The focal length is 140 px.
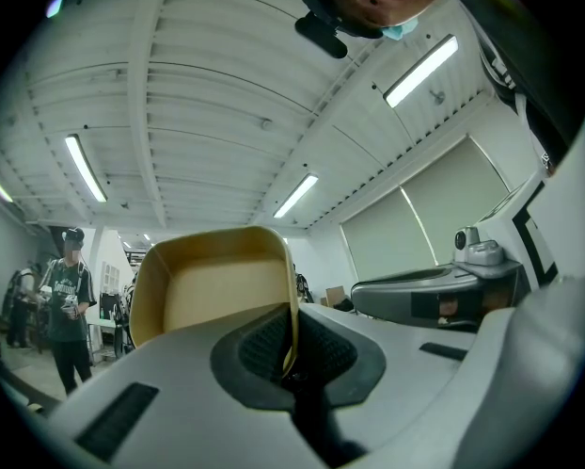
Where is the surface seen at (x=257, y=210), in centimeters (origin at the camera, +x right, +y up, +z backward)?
(-81.1, 55.3, -318.1)

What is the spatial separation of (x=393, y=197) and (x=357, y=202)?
0.919 meters

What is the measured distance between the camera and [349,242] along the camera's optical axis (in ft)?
12.925

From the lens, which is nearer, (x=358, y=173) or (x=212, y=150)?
(x=212, y=150)

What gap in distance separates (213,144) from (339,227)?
11.825ft

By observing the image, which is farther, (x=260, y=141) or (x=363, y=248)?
(x=363, y=248)

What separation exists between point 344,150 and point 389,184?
62.51 inches

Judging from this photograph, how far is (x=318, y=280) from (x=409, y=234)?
10.081ft

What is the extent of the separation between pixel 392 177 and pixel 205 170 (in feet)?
12.488

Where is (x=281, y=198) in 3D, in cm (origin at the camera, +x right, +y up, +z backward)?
(-24.2, 81.4, -311.2)

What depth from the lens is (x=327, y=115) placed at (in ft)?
4.731

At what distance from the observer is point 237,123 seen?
1.434m

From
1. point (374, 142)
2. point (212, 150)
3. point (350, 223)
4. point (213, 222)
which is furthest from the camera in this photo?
point (350, 223)

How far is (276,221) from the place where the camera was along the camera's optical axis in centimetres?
411.5

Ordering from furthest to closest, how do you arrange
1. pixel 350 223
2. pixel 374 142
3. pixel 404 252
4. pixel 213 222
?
pixel 350 223 > pixel 213 222 > pixel 404 252 > pixel 374 142

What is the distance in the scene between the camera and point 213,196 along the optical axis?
2520mm

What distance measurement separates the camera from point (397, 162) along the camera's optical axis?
2.566 meters

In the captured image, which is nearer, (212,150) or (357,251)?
(212,150)

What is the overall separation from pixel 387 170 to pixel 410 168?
1.701 ft

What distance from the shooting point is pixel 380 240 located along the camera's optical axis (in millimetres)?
3243

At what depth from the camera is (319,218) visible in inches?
179.50

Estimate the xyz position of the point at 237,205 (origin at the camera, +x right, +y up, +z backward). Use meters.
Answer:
(-1.219, 0.637, -2.991)

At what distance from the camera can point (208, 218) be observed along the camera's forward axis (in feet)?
10.376
